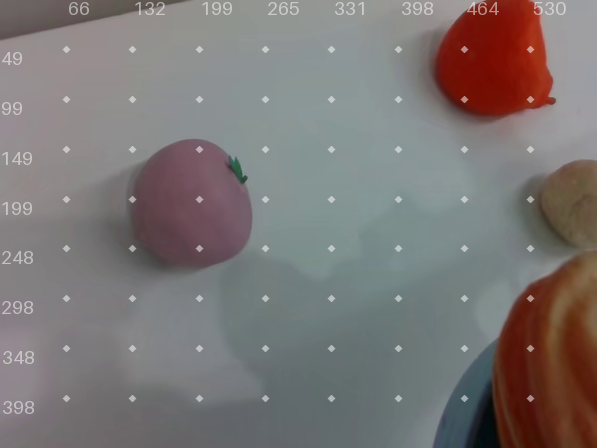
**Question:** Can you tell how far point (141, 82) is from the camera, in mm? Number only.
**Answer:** 334

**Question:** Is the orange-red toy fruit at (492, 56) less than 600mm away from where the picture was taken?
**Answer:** Yep.

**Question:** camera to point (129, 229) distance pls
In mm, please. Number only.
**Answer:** 292

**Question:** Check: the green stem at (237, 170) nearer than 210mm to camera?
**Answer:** Nope.

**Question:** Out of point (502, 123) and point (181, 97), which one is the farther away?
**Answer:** point (502, 123)

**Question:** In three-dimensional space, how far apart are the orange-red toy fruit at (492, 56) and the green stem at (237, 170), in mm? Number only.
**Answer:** 203

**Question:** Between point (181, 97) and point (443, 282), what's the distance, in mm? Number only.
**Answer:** 191

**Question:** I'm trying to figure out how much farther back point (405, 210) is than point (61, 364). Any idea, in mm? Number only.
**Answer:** 100

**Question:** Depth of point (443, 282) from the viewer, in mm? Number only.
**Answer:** 341

